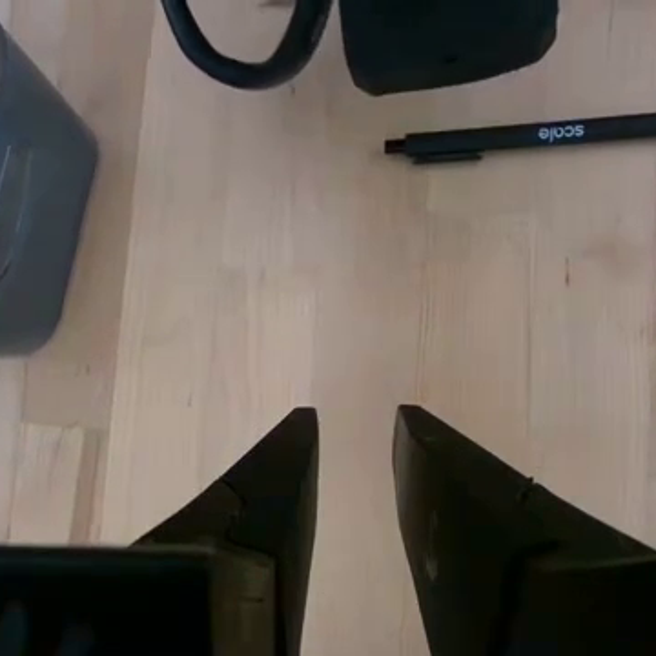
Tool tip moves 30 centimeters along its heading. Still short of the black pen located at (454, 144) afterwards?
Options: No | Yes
No

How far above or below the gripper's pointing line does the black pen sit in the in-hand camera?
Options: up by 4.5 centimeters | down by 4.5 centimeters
up by 4.5 centimeters

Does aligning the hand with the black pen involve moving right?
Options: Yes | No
Yes

